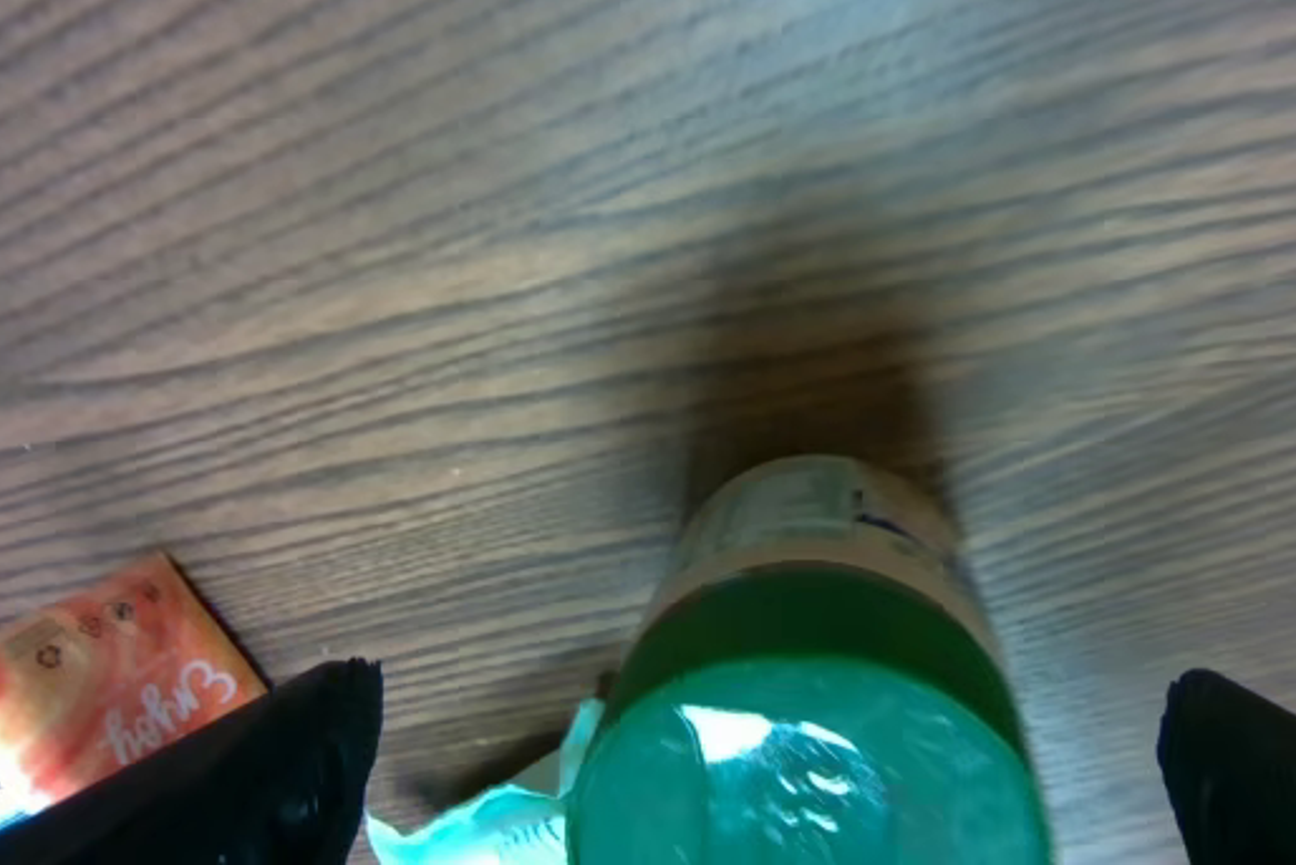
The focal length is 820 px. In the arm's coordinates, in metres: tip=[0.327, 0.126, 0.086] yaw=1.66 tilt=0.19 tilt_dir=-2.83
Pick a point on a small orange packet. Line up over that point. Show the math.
Small orange packet: at (112, 672)
Where the gripper would land: (775, 684)
Error right in the image ≈ -0.146 m
Error up in the image ≈ -0.042 m
Image right, in the arm's axes = (cos(yaw), sin(yaw)) = (cos(1.66), sin(1.66)) = (-0.089, 0.996)
Image up, in the arm's axes = (-sin(yaw), cos(yaw)) = (-0.996, -0.089)
Move = error right × image right + error up × image up = -0.146 × (-0.089, 0.996) + (-0.042) × (-0.996, -0.089) = (0.055, -0.142) m
New position = tip + move = (0.327, 0.126) + (0.055, -0.142) = (0.382, -0.016) m
Length of the move = √(0.055² + (-0.142)²) = 0.152 m
Lined up before the move (within 0.02 m)? 0.152 ≥ 0.02, so no
